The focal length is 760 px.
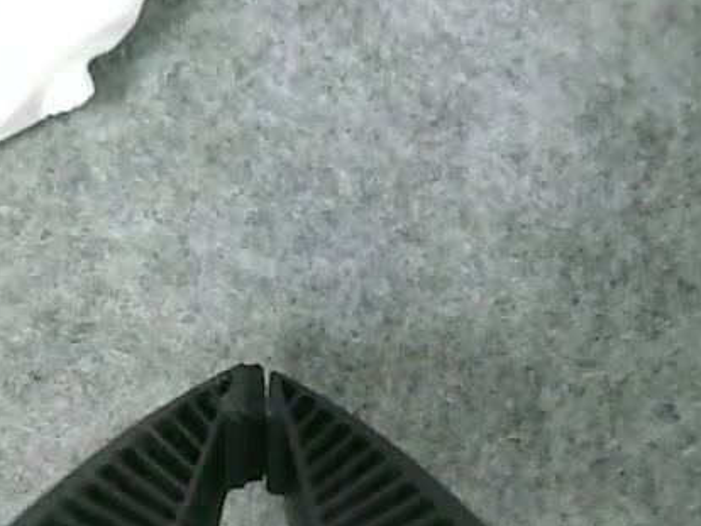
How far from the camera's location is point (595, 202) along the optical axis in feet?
0.464

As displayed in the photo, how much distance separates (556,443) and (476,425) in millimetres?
14

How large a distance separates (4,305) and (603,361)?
0.108 m

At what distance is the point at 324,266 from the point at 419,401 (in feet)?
0.097

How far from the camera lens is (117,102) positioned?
14.1 centimetres

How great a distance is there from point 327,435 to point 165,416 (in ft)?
0.078

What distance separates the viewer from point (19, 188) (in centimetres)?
13.8

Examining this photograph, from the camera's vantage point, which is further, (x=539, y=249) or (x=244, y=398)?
(x=539, y=249)

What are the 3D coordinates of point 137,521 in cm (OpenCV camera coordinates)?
(-2.5, 3.1, 9.1)

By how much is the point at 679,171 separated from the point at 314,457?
86 mm

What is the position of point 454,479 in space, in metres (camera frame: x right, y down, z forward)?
(0.018, 0.038, 0.136)

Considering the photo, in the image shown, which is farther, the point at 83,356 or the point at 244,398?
the point at 83,356

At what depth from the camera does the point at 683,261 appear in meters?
0.141

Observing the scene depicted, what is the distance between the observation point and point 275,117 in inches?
5.57

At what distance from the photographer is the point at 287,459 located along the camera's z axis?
4.33 inches

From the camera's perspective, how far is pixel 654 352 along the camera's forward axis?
0.139 m

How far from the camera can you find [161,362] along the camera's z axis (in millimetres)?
136

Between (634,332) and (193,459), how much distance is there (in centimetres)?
8.1

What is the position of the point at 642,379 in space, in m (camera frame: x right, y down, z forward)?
(0.052, 0.021, 0.138)

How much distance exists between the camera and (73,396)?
13.5cm

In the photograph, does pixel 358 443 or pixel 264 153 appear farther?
pixel 264 153
